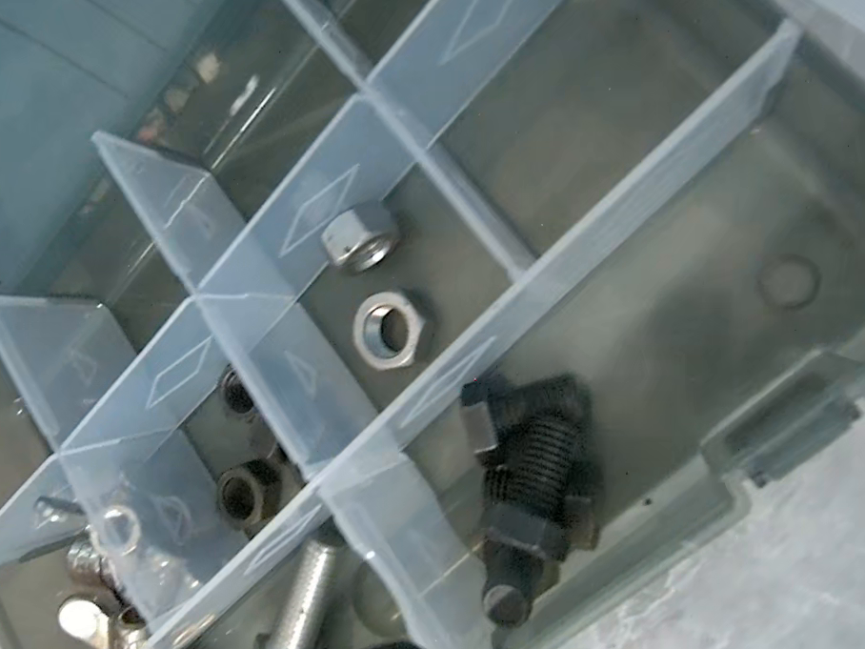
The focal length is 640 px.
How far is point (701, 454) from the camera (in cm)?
18.3
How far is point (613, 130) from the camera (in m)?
0.19
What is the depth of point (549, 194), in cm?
20.1
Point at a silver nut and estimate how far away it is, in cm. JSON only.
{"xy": [361, 235], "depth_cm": 20.0}
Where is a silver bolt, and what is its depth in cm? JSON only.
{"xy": [304, 613], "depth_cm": 21.6}
